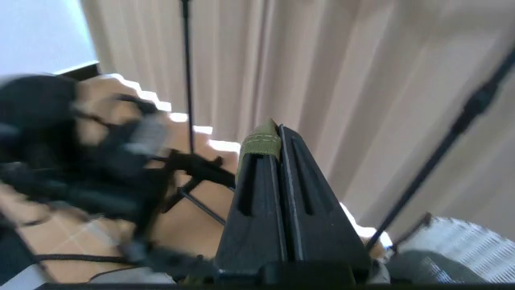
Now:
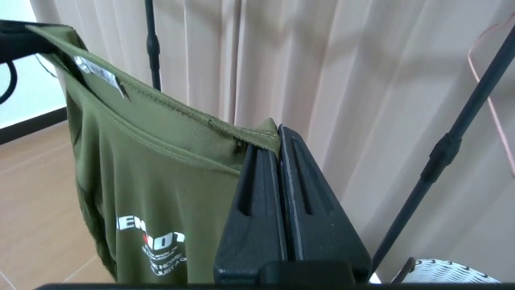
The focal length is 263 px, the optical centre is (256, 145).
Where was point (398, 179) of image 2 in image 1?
[425, 143]
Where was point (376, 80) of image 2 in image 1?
[412, 37]
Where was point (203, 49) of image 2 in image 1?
[232, 4]
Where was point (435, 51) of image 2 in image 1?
[483, 1]
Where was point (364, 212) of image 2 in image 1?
[386, 176]
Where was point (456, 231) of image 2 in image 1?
[481, 199]
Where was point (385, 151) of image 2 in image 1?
[414, 113]
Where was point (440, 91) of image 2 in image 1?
[482, 47]
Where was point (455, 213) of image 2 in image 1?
[482, 179]
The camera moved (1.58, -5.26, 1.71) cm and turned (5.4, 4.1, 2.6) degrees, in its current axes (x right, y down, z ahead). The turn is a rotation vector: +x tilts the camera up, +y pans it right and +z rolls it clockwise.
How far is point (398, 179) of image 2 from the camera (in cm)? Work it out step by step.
In image 1: (425, 143)
Lens distortion: small
With the camera's turn undone = (425, 143) rotated by (-5.4, -4.1, -2.6) degrees = (400, 160)
Shift in y = 160 − 179 = -19 px
Pixels from centre = 160 − 145 = 15 px
Depth = (focal length × move down − pixels from centre × move ahead) ÷ shift = (263 × (-5.26) − 15 × 1.71) ÷ (-19) = (-1383.38 − 25.65) ÷ (-19) = -1409.03 ÷ (-19) = 74.2 cm
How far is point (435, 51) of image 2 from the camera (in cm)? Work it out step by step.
In image 1: (483, 1)
Lens distortion: small
With the camera's turn undone = (483, 1) rotated by (-5.4, -4.1, -2.6) degrees = (438, 30)
Shift in y = 30 − 51 = -21 px
Pixels from centre = 30 − 145 = -115 px
Depth = (focal length × move down − pixels from centre × move ahead) ÷ shift = (263 × (-5.26) − (-115) × 1.71) ÷ (-21) = (-1383.38 − (-196.65)) ÷ (-21) = -1186.73 ÷ (-21) = 56.5 cm
